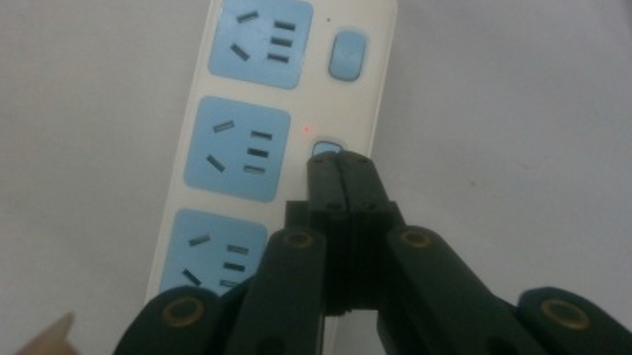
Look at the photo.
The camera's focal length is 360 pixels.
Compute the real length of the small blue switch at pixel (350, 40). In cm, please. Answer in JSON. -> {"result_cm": 2}
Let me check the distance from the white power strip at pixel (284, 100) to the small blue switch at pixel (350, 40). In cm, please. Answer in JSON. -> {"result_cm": 3}
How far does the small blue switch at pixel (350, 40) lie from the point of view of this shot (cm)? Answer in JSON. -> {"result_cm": 14}
